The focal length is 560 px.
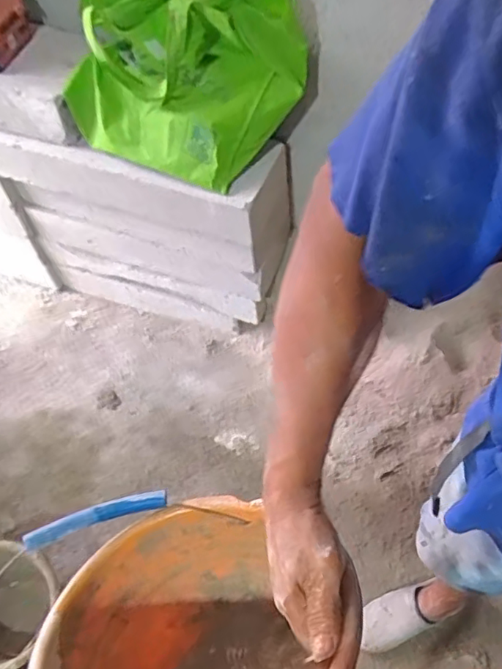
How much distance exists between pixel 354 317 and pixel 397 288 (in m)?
0.039

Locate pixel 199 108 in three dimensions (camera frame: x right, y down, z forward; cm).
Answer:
(-8.0, -38.2, 108.9)

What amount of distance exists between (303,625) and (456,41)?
370mm

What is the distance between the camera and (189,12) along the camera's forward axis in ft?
3.088

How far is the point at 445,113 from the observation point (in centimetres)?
26.2

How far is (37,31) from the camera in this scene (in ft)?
4.037

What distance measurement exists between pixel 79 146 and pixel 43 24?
0.249 meters

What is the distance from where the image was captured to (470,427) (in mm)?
524

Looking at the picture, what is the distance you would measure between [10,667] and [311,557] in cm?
90.1

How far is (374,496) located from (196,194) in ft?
2.478

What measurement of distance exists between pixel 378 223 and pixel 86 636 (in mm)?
448

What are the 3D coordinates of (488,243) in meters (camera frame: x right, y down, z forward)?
(0.128, -0.046, 0.299)

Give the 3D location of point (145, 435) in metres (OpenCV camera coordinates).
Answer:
(-0.253, 0.263, 1.393)

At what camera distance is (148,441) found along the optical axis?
4.535 feet

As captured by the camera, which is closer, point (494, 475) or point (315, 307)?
point (315, 307)

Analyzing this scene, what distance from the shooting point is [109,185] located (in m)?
1.226

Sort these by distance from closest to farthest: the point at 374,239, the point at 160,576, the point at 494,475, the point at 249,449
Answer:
the point at 374,239 < the point at 494,475 < the point at 160,576 < the point at 249,449

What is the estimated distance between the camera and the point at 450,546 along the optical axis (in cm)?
68.6

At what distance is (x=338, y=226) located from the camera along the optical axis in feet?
1.263

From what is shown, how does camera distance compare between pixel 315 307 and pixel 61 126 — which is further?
pixel 61 126

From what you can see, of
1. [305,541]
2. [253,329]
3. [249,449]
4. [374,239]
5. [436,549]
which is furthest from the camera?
[253,329]

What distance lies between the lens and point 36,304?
164.4 cm

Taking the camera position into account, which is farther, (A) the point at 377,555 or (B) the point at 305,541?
(A) the point at 377,555
